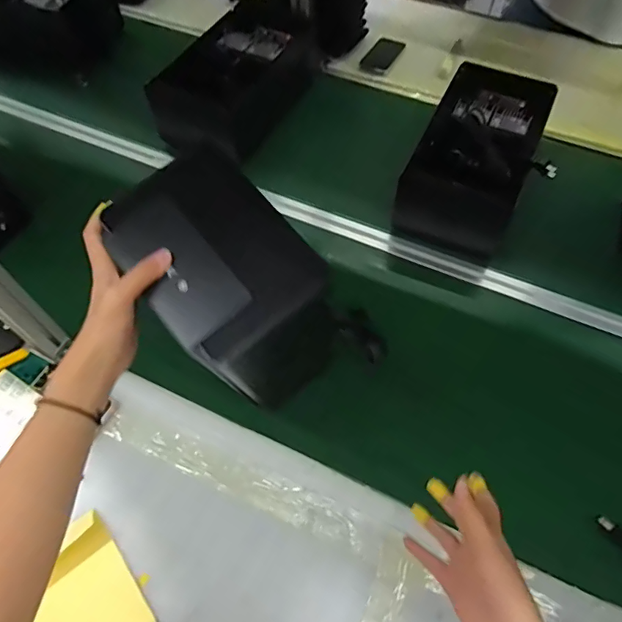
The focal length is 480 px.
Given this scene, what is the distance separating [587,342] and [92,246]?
3.035ft

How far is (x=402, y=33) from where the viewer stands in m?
1.27

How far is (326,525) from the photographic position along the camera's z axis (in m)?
0.64

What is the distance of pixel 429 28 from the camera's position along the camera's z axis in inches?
49.59

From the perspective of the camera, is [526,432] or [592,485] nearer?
[592,485]

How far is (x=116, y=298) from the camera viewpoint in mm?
410

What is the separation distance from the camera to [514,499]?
796 millimetres

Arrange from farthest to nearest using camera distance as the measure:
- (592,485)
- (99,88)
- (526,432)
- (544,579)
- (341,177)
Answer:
1. (99,88)
2. (341,177)
3. (526,432)
4. (592,485)
5. (544,579)

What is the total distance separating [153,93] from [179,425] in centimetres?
67.6

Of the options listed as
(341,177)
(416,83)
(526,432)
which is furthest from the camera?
(416,83)

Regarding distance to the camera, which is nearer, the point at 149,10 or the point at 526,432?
the point at 526,432

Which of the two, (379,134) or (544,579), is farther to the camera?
(379,134)

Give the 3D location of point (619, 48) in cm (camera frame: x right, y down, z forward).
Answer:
(77.8, -66.1, 123.1)

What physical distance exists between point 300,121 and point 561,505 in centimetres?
86.6

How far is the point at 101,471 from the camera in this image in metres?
0.67

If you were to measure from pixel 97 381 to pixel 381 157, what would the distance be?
781 mm

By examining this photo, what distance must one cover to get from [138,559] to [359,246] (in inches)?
24.90

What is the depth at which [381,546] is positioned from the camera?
0.61 meters

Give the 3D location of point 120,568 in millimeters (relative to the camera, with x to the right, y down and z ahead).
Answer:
(-248, 336, 619)

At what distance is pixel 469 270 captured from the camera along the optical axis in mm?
904

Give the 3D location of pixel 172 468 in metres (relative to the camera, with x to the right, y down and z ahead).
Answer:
(-0.196, 0.224, 0.680)

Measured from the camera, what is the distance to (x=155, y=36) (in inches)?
51.69

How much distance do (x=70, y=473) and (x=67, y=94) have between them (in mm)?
1142
